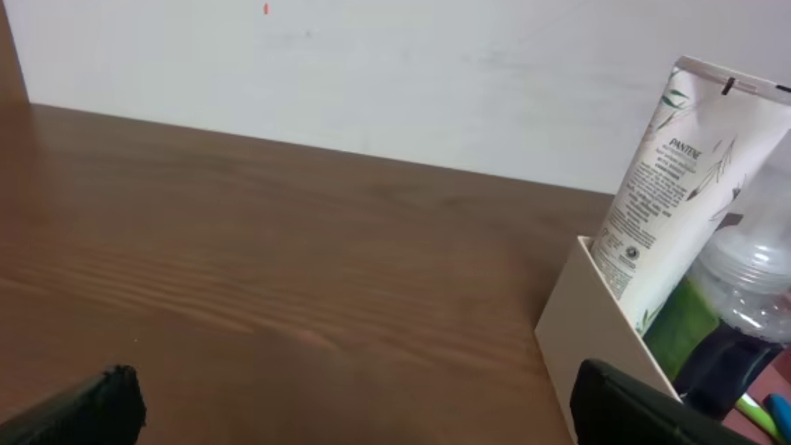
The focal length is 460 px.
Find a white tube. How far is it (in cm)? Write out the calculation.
Location: (721, 121)
Endpoints: (635, 155), (722, 217)
Size in the image = sqrt((722 - 635)^2 + (217 - 155)^2) = 107 px
Physical size ≈ 5.5 cm
Distance = focal length * physical size / size in the image = 460 * 5.5 / 107 = 23.6 cm
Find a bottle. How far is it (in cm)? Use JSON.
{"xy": [717, 335], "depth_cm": 25.0}
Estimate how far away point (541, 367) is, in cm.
32.9
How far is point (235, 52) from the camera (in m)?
0.577
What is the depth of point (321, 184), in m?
0.536
